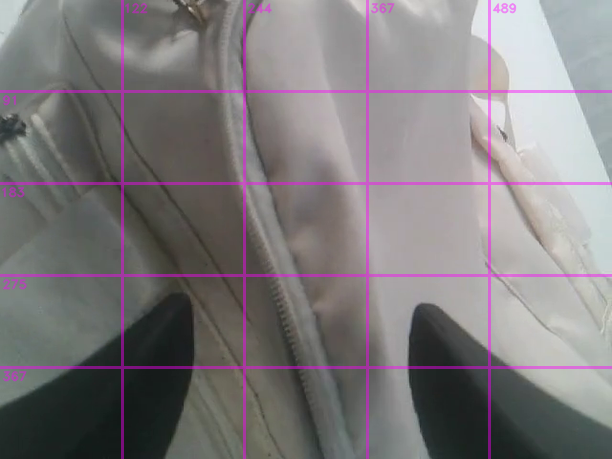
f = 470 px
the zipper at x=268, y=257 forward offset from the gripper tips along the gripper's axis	9 millimeters.
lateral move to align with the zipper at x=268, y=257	Left by 9 millimeters.
